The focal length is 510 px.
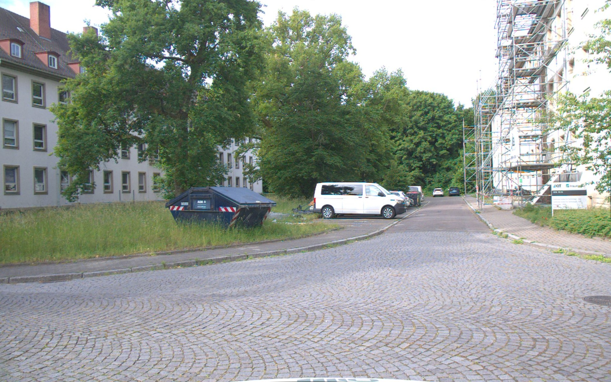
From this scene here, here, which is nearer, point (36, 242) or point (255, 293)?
point (255, 293)

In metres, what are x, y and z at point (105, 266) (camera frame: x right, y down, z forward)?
(-4.81, 1.76, 12.05)

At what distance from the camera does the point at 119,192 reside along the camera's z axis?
53677 mm

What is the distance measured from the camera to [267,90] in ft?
154

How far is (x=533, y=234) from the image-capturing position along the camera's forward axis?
625 inches

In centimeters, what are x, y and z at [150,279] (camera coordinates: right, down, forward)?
(-295, 162, 951)

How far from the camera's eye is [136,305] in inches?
278

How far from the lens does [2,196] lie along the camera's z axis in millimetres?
39797

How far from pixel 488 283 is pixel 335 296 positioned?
2.63m

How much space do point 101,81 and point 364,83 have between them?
2870 cm

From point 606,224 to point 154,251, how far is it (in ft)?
40.2

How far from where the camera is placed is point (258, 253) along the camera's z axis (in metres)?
13.5

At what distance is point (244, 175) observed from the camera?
71.9 meters

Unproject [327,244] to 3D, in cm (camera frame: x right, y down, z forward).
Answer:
(52, 161, 1529)

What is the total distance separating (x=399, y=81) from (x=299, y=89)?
16.6m

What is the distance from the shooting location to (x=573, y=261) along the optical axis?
35.6ft

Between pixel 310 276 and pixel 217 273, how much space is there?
200cm

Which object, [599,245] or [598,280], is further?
[599,245]

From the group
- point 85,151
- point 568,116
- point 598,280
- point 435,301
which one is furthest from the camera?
point 85,151

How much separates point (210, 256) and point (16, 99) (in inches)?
1433

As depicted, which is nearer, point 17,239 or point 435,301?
point 435,301

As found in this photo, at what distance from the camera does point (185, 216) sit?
1723 centimetres

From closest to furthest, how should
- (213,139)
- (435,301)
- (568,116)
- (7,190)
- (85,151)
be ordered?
(435,301) → (568,116) → (85,151) → (213,139) → (7,190)
